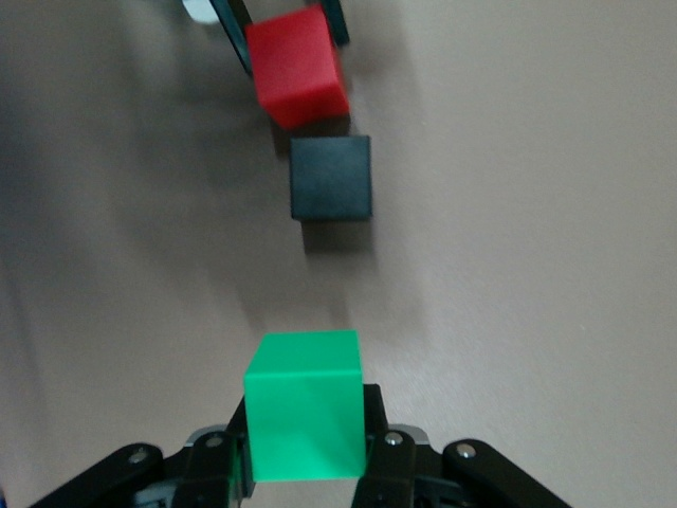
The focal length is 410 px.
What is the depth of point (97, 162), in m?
0.210
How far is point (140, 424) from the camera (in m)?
0.212
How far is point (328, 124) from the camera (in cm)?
20.6
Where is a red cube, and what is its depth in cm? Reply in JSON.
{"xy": [296, 67], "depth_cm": 17.1}
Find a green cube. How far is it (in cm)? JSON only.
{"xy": [305, 419], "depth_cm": 11.5}
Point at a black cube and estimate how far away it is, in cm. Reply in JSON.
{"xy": [331, 176], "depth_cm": 15.9}
